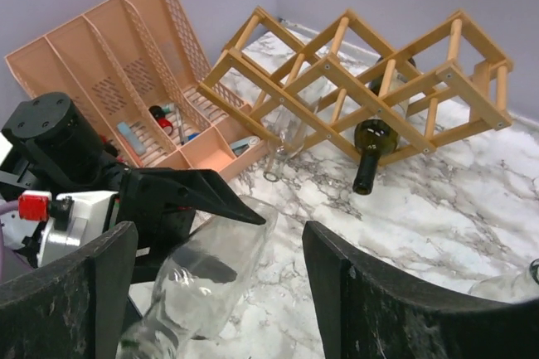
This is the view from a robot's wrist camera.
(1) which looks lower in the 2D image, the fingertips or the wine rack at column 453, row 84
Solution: The fingertips.
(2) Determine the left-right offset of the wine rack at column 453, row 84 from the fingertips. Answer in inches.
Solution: Right: 11.1 inches.
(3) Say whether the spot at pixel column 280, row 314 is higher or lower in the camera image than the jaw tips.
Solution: Lower.
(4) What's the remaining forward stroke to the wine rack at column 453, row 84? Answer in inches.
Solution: 11.9 inches.
